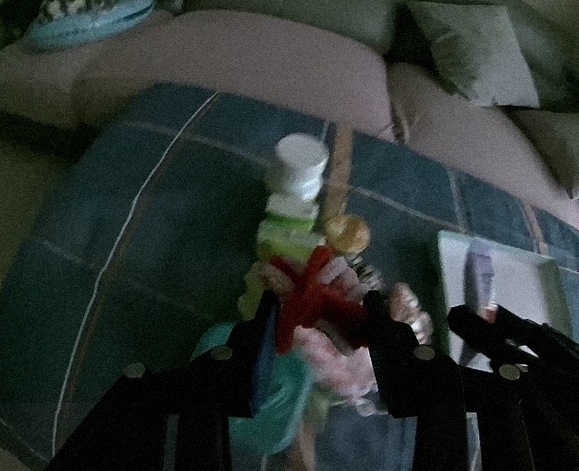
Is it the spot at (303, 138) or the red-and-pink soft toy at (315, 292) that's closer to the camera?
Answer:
red-and-pink soft toy at (315, 292)
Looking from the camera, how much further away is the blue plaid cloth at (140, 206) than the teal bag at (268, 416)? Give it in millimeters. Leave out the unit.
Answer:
139
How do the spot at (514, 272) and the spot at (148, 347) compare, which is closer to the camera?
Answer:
spot at (148, 347)
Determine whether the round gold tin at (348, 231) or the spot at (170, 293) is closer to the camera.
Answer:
spot at (170, 293)
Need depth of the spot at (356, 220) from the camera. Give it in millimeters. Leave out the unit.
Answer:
332
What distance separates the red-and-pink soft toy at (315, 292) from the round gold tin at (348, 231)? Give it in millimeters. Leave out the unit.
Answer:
222
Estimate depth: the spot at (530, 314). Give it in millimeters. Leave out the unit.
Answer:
315
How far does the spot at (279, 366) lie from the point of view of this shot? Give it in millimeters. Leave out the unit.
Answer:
177
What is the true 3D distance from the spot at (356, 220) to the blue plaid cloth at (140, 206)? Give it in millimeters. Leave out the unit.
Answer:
250
